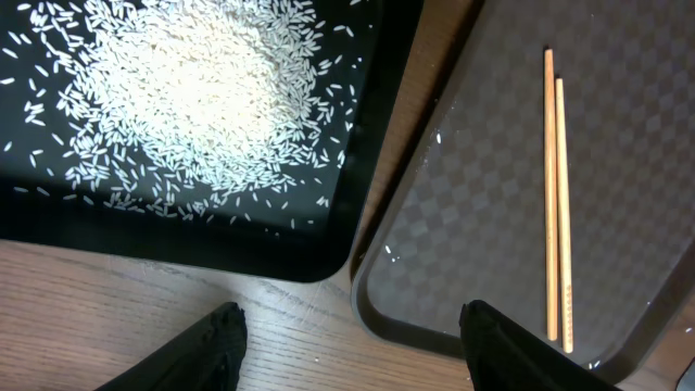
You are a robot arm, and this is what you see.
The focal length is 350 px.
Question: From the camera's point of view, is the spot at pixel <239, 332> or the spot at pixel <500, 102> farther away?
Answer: spot at pixel <500, 102>

